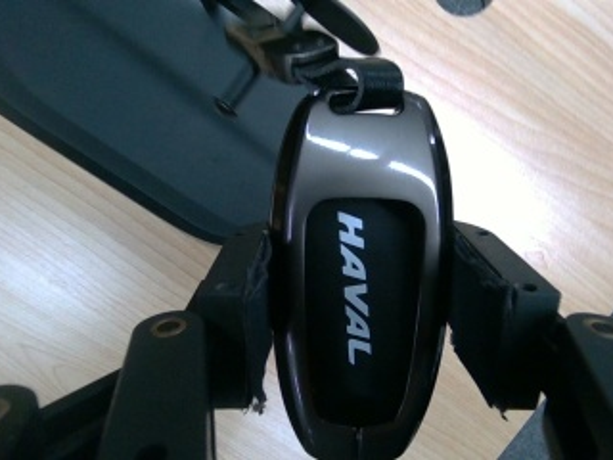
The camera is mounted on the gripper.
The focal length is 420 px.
[INFO] sensor-to-spot at pixel (527, 112) distance: 30cm.
[INFO] closest between the spot at pixel (531, 112) and the car key fob at (357, 278): The car key fob at (357, 278).
[INFO] viewer distance to the spot at pixel (552, 22): 30cm.
[INFO] which farther the spot at pixel (462, 303) vs the spot at pixel (211, 236): The spot at pixel (211, 236).
[INFO] spatial distance the spot at pixel (462, 303) to the car key fob at (357, 278): 2cm.
[INFO] estimated depth of the spot at pixel (454, 102): 30cm.
[INFO] the spot at pixel (454, 102)–the spot at pixel (531, 112) distance: 6cm.
[INFO] viewer distance to the spot at pixel (45, 367): 33cm.
